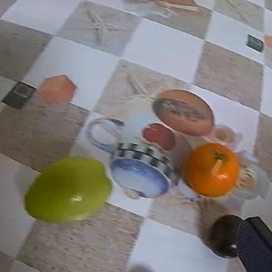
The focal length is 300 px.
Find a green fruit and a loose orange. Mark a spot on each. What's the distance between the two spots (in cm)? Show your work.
Green fruit: pixel (68, 189), depth ≈ 16.7 cm
Loose orange: pixel (212, 169), depth ≈ 18.2 cm
Gap in the image plane ≈ 8.9 cm
Depth gap = 18.2 - 16.7 = 1.5 cm
Straight-line distance = sqrt(gap in the image plane^2 + depth gap^2) = sqrt(8.9^2 + 1.5^2) = 9.0 cm
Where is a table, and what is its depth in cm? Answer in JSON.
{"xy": [231, 59], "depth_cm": 27.4}
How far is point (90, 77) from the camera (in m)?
0.251
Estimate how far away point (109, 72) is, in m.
0.254
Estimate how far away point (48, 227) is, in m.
0.187
